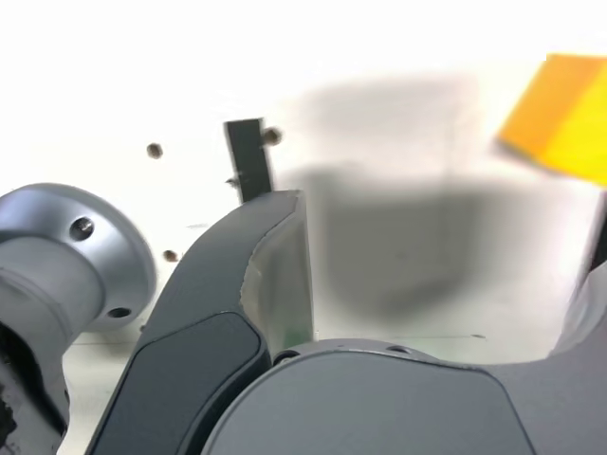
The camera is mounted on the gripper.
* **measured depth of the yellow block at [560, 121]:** 138 mm
